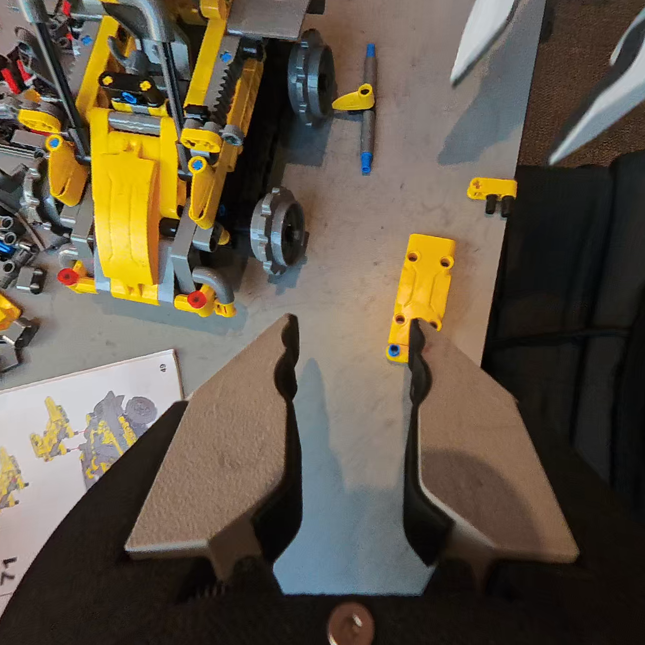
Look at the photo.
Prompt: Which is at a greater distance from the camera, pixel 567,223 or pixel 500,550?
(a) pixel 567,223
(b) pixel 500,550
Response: a

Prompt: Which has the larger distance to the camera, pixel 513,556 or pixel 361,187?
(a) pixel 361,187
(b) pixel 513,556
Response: a

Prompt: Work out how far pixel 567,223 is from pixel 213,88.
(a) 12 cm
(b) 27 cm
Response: b

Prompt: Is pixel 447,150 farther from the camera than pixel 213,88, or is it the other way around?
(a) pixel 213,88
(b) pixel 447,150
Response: b

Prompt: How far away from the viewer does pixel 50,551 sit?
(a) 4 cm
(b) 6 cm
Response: b

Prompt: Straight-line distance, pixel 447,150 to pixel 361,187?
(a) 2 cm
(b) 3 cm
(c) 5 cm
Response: c

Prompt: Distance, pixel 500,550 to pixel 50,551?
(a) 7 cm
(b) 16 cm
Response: a

